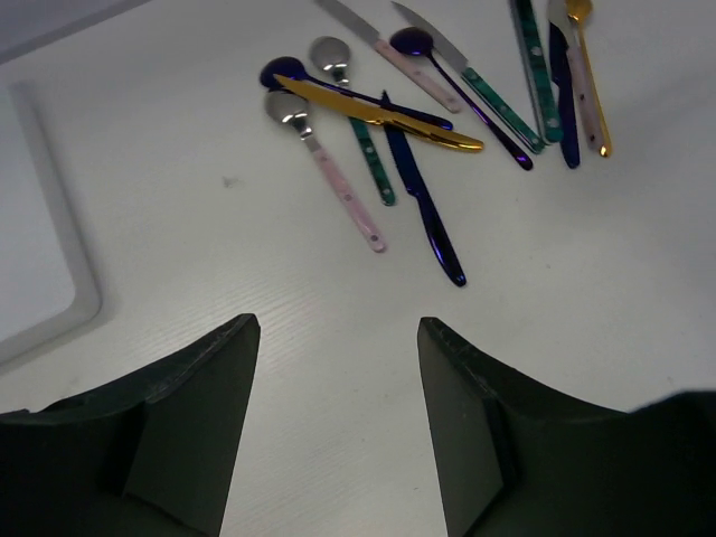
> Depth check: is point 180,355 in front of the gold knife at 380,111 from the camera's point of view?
yes
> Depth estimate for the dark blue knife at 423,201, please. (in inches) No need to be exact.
16
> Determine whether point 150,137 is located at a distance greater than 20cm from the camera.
yes
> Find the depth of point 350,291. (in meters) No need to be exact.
0.38
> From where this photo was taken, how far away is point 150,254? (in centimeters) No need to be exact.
40
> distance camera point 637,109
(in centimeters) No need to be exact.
43
